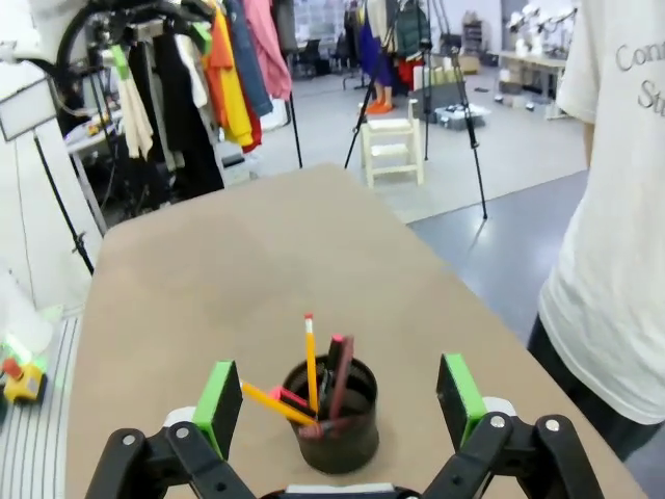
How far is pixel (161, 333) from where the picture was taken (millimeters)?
approximately 520 millimeters
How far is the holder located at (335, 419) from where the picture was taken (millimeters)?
approximately 302 millimeters
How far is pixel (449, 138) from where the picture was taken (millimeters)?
approximately 3499 millimeters
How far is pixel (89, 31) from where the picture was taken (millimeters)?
approximately 295 millimeters
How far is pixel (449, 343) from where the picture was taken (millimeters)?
approximately 450 millimeters
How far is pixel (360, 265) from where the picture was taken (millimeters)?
approximately 595 millimeters
